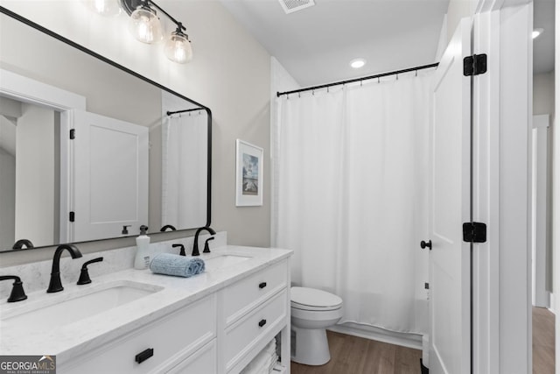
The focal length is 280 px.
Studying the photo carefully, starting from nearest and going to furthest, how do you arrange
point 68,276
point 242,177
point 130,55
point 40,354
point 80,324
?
point 40,354 → point 80,324 → point 68,276 → point 130,55 → point 242,177

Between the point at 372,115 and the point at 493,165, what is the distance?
4.39 feet

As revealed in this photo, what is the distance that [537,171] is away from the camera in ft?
9.57

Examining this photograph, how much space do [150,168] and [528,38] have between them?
1766 millimetres

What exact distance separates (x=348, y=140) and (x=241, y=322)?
174 centimetres

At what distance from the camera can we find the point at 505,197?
1.12m

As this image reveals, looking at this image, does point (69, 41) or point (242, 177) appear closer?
point (69, 41)

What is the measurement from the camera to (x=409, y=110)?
2.22 metres

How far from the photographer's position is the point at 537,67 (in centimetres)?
286

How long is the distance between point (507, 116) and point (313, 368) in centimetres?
189

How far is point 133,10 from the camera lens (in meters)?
1.34

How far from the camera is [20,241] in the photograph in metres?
0.95

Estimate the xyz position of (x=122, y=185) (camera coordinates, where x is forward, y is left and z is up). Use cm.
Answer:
(132, 74, 1)

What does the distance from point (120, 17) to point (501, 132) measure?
1735mm

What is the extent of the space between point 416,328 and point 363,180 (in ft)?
4.00

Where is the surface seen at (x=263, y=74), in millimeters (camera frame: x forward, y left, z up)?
(2613, 150, 1040)

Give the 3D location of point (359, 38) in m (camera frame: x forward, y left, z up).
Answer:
(2.45, -0.69, 1.29)

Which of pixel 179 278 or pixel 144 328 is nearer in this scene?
pixel 144 328

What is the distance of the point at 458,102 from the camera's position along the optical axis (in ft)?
4.06

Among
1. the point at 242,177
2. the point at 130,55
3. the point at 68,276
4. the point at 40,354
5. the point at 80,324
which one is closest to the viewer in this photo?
the point at 40,354

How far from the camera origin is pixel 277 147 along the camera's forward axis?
108 inches

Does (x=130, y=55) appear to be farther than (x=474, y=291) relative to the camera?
Yes

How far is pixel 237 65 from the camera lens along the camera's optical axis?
222cm
